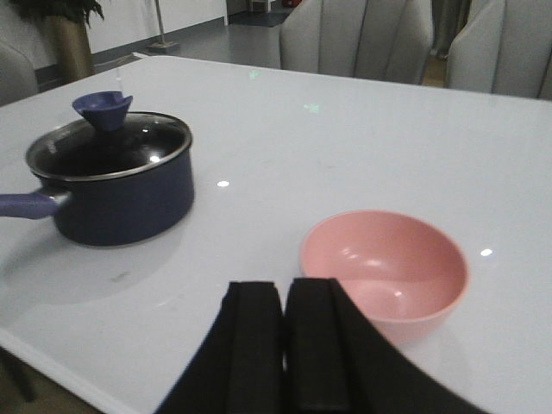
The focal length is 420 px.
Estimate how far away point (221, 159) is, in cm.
62.8
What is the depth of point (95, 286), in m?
0.404
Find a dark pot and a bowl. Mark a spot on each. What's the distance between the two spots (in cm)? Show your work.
Dark pot: pixel (117, 187), depth ≈ 40.6 cm
Bowl: pixel (399, 267), depth ≈ 39.1 cm
Gap in the image plane ≈ 27.4 cm
Depth gap = 40.6 - 39.1 = 1.5 cm
Total distance = sqrt(gap in the image plane^2 + depth gap^2) = sqrt(27.4^2 + 1.5^2) = 27.4 cm
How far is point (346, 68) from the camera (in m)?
1.432
